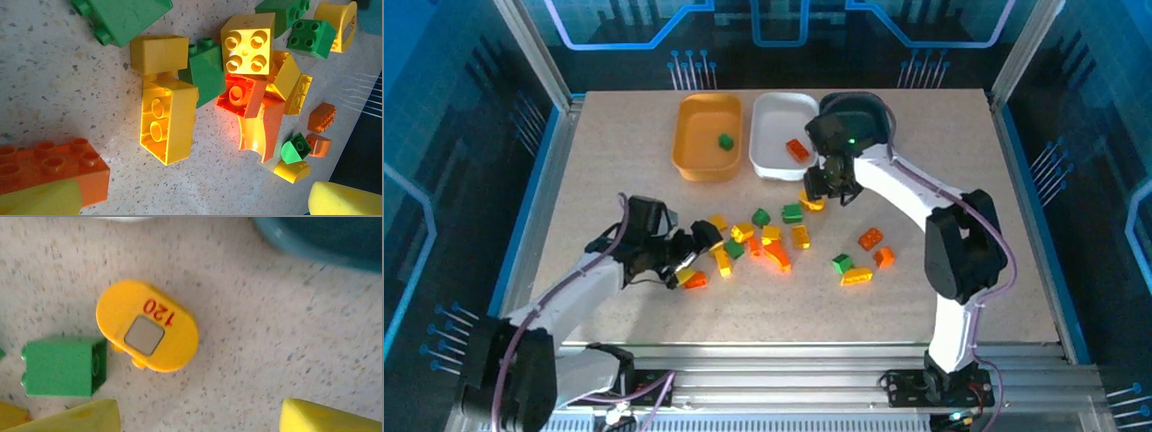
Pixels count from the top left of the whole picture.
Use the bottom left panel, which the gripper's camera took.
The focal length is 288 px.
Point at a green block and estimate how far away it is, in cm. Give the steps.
Pixel: (62, 366)
Opposite edges: (25, 364), (106, 367)
Apparent size = sqrt((106 - 25)**2 + (367 - 364)**2) = 81 px
Physical size ~ 4.9 cm
Depth = focal length * physical size / apparent size = 288 * 4.9 / 81 = 17.4 cm
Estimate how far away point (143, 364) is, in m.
0.17
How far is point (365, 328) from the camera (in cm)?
19.9
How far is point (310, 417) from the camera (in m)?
0.07
